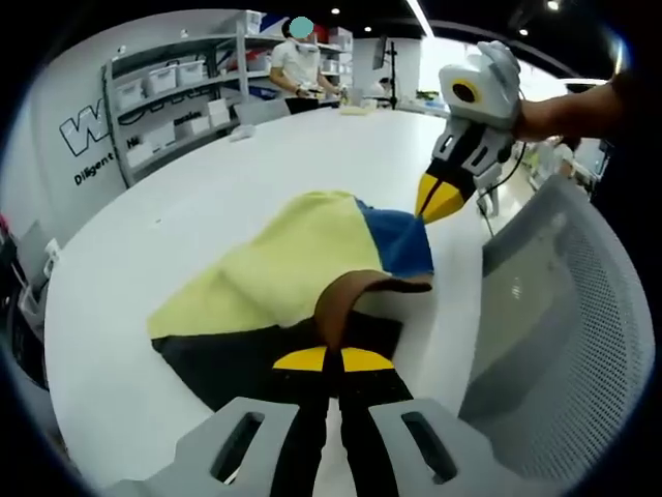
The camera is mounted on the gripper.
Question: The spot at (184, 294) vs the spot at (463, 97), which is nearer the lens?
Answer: the spot at (463, 97)

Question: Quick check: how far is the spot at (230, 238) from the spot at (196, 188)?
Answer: 29.5 cm

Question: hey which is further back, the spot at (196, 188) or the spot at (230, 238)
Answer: the spot at (196, 188)

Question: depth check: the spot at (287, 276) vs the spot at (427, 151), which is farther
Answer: the spot at (427, 151)

